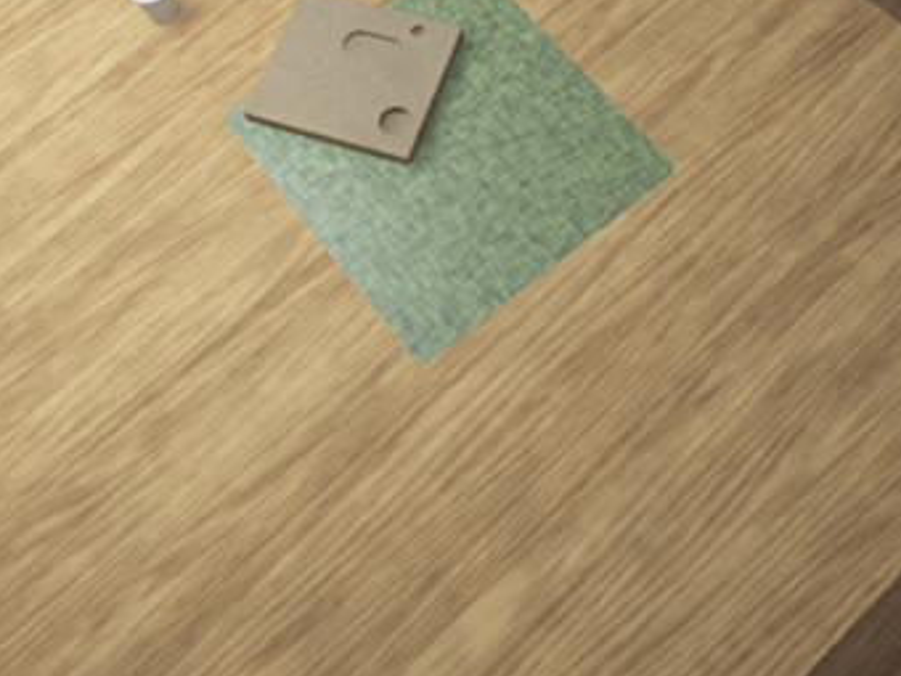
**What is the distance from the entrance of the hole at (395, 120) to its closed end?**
10 millimeters

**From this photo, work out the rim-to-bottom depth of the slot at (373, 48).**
6 millimeters

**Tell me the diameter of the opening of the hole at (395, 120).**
31 millimeters

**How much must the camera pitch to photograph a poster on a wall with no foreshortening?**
70°

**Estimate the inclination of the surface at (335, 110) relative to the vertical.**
90°

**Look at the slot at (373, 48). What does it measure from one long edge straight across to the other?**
31 millimeters

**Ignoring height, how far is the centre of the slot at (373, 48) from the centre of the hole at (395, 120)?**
84 millimeters

